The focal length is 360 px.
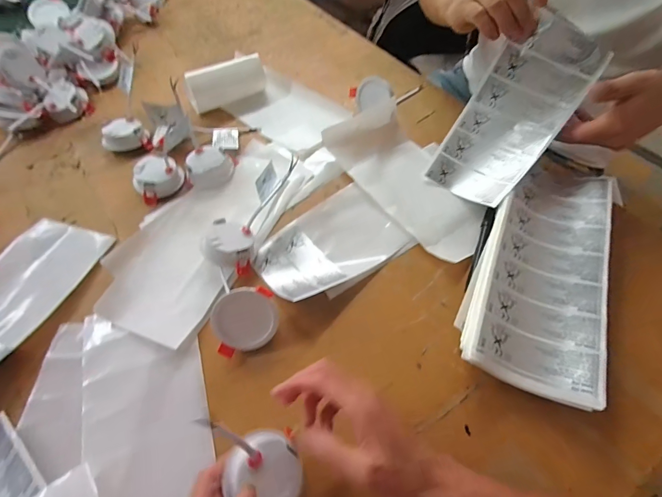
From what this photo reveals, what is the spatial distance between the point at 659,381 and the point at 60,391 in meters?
0.66

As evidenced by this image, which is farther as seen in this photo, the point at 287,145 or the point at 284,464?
the point at 287,145

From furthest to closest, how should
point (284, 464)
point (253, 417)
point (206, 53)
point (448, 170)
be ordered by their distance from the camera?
point (206, 53)
point (448, 170)
point (253, 417)
point (284, 464)

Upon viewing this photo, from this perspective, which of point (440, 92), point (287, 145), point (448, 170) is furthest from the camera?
point (440, 92)

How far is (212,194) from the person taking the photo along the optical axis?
0.54 meters

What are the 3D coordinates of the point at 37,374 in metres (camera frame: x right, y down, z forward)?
(-0.337, 0.144, 0.412)

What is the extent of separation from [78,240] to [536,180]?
0.65m

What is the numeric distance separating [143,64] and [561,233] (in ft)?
2.58

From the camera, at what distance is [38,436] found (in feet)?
1.20

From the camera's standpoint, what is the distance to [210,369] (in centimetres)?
40.3

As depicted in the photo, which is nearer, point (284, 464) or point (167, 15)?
point (284, 464)

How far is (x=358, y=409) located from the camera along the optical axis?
27.7 centimetres

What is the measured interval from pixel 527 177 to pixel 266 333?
0.41 meters

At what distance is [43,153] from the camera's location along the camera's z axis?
59.7 centimetres

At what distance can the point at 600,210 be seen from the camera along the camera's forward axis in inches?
18.11

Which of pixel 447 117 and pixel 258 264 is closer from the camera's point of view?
pixel 258 264

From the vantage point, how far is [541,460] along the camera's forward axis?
0.35 m

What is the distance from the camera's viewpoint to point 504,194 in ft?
1.55

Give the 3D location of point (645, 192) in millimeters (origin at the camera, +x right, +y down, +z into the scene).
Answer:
(1255, -225, 1434)

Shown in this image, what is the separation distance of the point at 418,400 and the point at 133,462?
0.30 metres

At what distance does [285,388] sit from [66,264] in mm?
390

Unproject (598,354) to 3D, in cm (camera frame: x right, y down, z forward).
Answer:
(26.9, 10.7, 36.2)

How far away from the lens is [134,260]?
482 mm
